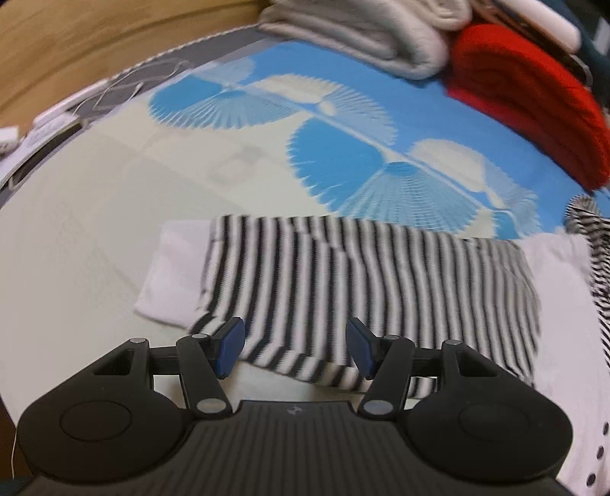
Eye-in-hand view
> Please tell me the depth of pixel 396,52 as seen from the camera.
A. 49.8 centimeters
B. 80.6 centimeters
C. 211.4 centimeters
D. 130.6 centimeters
A
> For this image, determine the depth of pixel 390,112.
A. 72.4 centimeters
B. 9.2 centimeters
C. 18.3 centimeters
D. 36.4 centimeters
D
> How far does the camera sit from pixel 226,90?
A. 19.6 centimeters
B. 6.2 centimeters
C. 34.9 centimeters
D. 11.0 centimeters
C
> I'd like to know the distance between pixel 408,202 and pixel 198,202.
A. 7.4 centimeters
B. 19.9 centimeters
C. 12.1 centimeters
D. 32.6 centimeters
B
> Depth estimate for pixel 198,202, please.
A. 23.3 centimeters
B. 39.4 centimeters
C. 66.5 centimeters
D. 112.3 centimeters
A
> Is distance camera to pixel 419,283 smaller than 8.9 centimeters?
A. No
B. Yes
A
